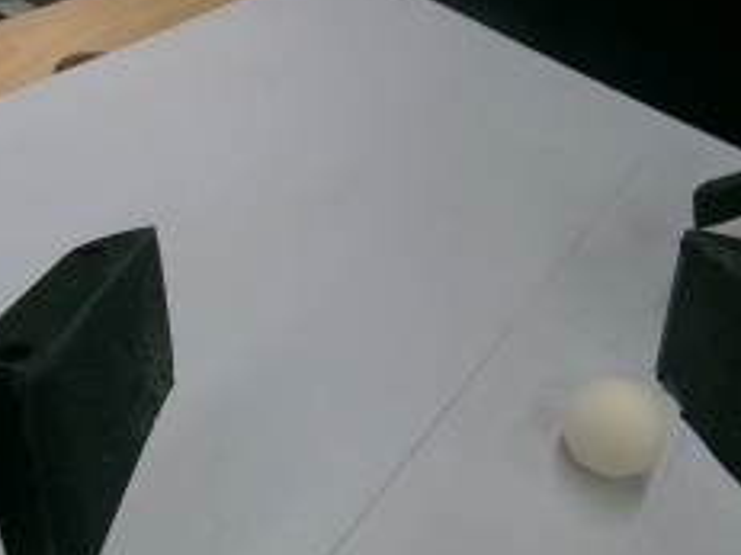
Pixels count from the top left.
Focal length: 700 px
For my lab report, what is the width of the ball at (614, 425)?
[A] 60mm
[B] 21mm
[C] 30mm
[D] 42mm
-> [D]
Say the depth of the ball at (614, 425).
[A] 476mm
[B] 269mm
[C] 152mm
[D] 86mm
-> [B]
